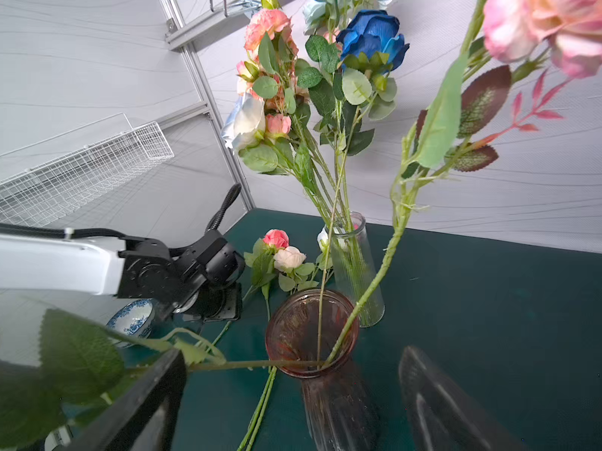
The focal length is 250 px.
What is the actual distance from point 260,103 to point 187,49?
2.169ft

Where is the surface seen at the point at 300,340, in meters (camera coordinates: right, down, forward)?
(-0.001, 0.123, 0.295)

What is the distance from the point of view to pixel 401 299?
0.531 m

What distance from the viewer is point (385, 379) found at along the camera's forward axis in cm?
41.9

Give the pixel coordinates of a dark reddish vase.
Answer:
(310, 336)

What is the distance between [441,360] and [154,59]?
101.9cm

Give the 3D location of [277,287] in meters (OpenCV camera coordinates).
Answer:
(-0.060, 0.146, 0.640)

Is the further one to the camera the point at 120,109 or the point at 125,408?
the point at 120,109

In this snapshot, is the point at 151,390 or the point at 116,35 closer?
the point at 151,390

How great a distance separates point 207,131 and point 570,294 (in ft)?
3.263

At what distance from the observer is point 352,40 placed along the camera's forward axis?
25.7 cm

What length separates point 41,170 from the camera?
557 millimetres

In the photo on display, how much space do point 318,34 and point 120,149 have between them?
23.85 inches

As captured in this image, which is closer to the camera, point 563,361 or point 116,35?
point 563,361

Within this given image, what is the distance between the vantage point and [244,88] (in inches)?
14.32

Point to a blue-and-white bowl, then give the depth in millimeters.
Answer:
(132, 318), 620 millimeters

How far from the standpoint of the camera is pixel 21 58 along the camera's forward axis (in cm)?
52.8

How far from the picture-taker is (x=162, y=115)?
784mm

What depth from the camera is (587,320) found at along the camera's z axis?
42.4 centimetres
